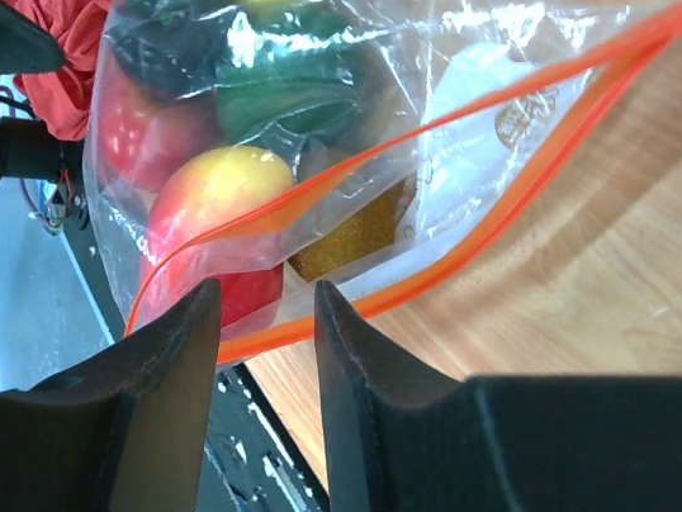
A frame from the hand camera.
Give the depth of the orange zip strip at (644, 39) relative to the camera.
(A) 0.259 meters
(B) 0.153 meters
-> B
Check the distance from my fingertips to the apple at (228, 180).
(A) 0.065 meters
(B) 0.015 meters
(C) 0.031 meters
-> A
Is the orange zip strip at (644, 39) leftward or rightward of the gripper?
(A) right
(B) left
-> A
